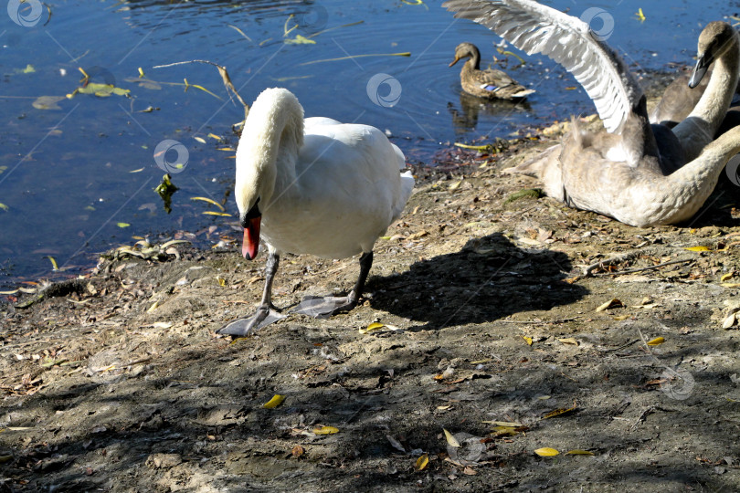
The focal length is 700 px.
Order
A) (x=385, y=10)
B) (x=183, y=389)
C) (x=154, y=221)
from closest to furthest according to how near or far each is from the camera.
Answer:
(x=183, y=389)
(x=154, y=221)
(x=385, y=10)

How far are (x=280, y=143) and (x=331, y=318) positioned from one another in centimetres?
144

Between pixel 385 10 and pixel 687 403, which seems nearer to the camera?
pixel 687 403

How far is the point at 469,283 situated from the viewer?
5383 mm

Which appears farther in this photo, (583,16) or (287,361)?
(583,16)

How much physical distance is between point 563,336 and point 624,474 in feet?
4.90

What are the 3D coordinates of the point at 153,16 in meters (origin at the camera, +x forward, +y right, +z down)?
(13.03, -4.01, -4.27)

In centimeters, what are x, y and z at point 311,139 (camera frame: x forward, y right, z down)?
(471, -40, -72)

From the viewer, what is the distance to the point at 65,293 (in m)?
6.46

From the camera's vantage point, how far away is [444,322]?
4852 mm

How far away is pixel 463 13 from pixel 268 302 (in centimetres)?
333

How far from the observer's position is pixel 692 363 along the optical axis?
375 centimetres

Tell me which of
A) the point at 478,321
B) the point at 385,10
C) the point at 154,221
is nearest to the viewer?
the point at 478,321

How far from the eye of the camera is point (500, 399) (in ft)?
11.9

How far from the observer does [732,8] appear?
14.2 m

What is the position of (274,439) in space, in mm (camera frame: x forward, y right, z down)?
(3416, -465, 941)

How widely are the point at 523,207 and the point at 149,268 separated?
3.73 meters

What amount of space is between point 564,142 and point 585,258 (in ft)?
6.78

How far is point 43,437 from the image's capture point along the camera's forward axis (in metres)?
3.66

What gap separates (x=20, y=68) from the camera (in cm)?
1090

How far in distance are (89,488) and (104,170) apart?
6.12 metres

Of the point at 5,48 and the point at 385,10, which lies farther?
the point at 385,10

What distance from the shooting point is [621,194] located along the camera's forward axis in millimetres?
6074
